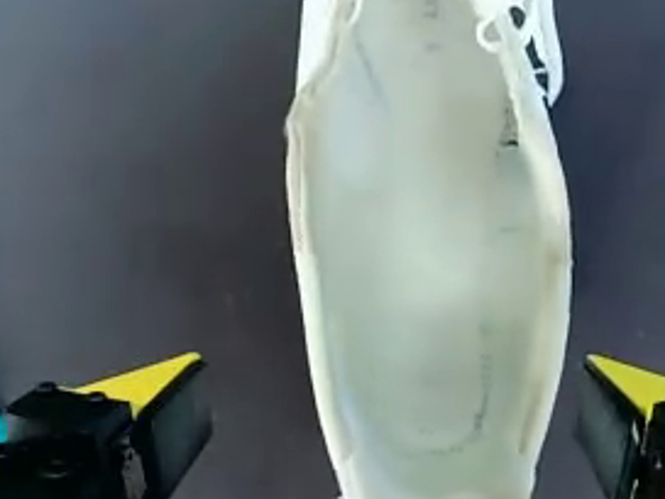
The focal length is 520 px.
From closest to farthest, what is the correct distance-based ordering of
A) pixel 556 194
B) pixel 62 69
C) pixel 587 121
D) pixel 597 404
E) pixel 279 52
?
pixel 597 404 < pixel 556 194 < pixel 587 121 < pixel 279 52 < pixel 62 69

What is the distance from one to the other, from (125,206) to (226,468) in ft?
0.451

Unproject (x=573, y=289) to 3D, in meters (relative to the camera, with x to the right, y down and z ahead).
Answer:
(0.105, 0.021, 0.212)

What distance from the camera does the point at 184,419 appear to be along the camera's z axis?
100mm

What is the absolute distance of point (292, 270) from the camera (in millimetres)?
232

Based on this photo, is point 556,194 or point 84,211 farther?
point 84,211

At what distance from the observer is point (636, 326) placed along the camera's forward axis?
20.6cm

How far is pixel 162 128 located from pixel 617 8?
236mm

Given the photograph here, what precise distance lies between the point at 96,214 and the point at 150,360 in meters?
0.078

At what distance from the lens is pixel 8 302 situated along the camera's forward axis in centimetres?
25.9

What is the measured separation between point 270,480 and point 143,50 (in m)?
0.225

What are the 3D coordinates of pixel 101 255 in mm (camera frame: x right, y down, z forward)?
(-119, 7, 248)

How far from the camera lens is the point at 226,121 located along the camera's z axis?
0.237 m

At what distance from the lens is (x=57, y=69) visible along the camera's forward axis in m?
0.255

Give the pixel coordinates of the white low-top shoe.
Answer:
(424, 280)

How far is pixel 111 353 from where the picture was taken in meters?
0.247

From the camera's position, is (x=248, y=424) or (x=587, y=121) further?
(x=248, y=424)

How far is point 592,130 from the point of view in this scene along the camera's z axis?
0.688 feet
